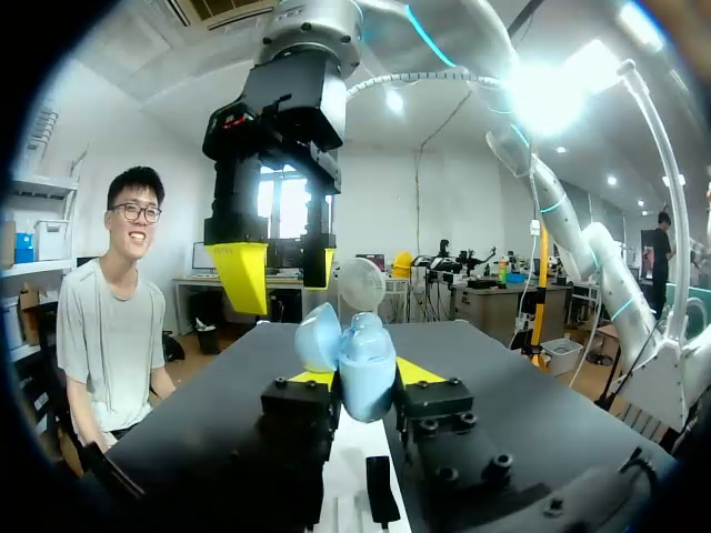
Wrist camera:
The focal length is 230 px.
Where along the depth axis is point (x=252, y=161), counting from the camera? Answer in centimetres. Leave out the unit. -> 9.8
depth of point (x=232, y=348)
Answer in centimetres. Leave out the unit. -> 48.0
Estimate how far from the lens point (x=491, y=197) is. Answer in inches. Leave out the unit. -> 109.2
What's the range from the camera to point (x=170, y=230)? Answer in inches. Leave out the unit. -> 75.9
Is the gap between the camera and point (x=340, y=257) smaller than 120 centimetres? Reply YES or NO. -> NO
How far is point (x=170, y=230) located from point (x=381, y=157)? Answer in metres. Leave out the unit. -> 2.754
